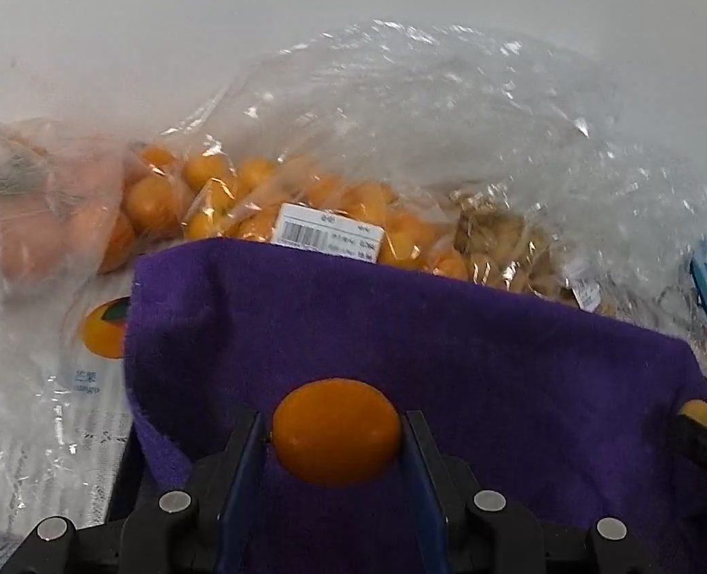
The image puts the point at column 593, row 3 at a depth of 0.228 m.
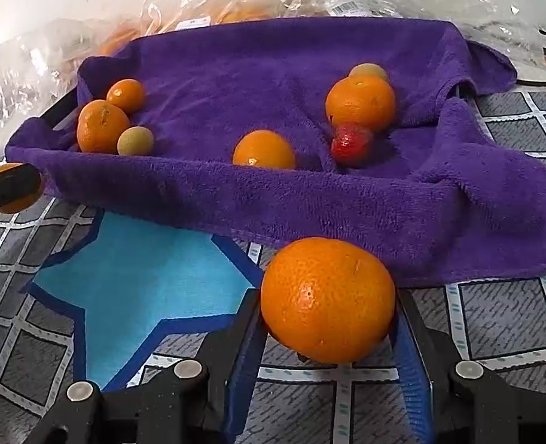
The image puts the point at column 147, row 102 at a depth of 0.296 m.
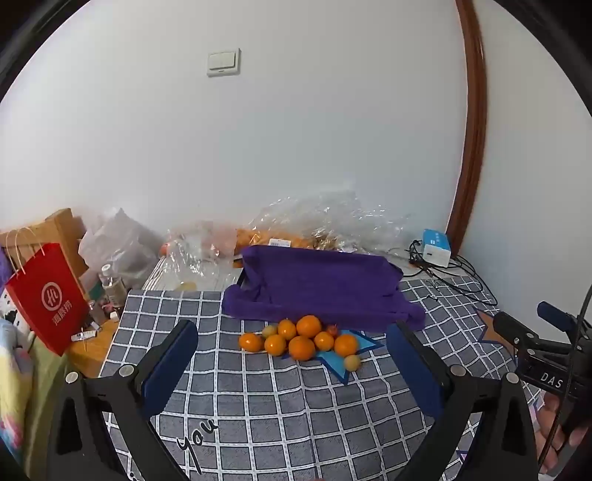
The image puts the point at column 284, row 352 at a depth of 0.338 m.
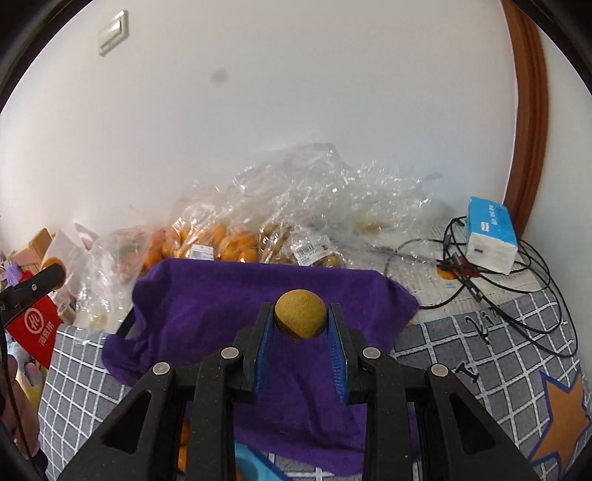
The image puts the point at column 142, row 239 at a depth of 0.361 m.
